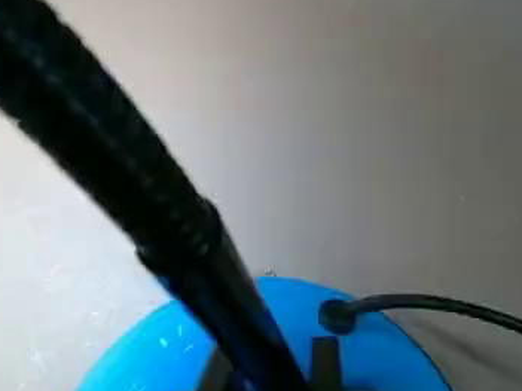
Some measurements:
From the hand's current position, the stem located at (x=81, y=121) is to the left.
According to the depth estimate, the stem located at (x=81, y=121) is 5.6 cm from the camera.
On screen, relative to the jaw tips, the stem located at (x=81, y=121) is higher.
